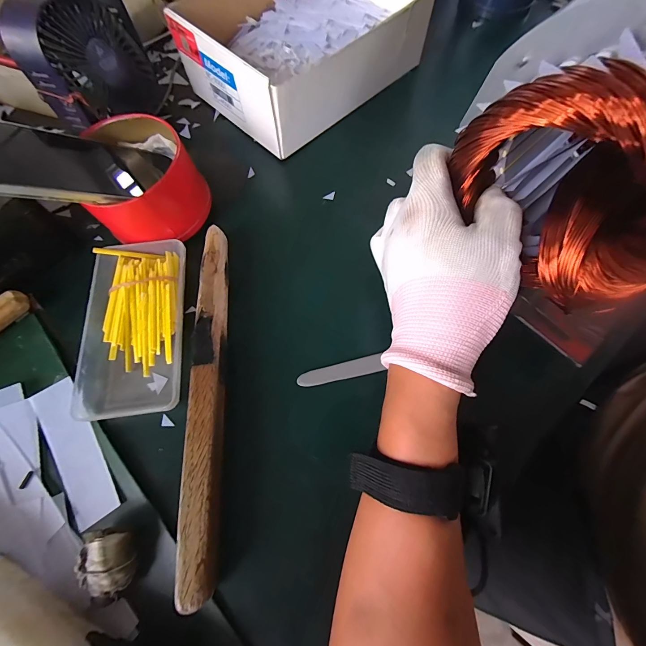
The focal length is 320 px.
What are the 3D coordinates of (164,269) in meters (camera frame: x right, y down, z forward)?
(-0.140, -0.047, 0.280)

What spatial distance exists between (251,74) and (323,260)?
7.03 inches

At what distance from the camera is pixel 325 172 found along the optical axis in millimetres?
341

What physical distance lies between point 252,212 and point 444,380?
0.878 ft

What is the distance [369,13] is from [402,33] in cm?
8.0

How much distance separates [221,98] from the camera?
0.351 m

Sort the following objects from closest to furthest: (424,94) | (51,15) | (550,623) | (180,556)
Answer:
(180,556) → (51,15) → (550,623) → (424,94)

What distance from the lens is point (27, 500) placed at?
22.8 cm

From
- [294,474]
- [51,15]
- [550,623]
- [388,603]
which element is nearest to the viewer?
[388,603]

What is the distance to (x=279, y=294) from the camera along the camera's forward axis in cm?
33.1

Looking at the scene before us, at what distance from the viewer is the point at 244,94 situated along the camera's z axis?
0.311 meters

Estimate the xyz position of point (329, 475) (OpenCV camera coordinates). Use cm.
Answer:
(0.5, 11.7, 24.1)

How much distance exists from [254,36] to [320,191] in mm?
217

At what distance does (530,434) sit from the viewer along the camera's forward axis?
15.11 inches

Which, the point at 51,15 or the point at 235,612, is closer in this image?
the point at 235,612

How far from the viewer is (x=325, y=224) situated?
0.337 m

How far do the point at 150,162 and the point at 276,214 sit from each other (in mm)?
131

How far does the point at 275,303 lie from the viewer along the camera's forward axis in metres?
0.328

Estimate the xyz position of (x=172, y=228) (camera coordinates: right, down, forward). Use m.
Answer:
(-0.139, -0.087, 0.291)

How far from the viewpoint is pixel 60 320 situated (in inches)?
11.79

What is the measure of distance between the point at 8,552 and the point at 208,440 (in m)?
0.154

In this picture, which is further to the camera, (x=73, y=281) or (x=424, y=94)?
(x=424, y=94)
